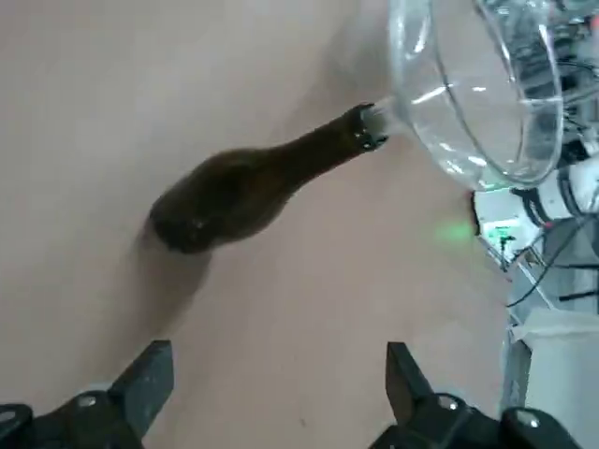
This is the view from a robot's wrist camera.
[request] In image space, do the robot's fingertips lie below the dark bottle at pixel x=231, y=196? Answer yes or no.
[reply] Yes.
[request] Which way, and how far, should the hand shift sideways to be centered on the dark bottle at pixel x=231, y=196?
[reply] Should be 5.4 centimetres left.
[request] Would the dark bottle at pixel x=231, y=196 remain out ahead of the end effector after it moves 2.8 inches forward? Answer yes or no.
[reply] yes
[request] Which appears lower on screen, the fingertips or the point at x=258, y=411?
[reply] The point at x=258, y=411 is lower in the camera image.
